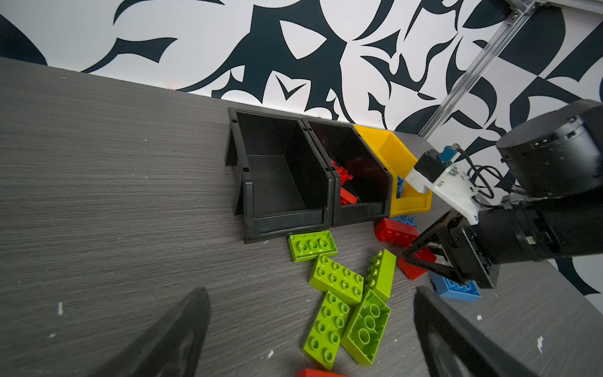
Input: If the stray blue brick at pixel (449, 289) slid sideways at a constant speed, which way, right or left, would get it out of the photo sooner?
Output: Right
Input: Moving the stray blue brick at pixel (449, 289) which way, right or left, would make it less off-centre in the picture?
Output: Left
